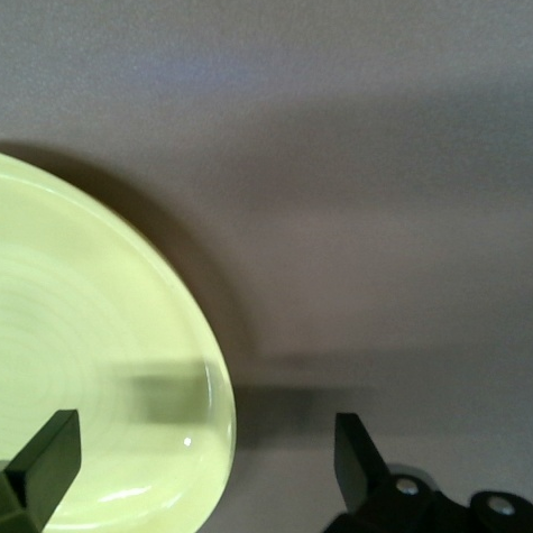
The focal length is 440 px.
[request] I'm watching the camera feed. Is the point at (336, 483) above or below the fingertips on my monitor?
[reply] below
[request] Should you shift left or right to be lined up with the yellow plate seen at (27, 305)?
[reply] left
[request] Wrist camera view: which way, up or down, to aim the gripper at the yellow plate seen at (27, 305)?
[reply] up
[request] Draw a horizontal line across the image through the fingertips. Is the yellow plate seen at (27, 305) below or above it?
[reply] above
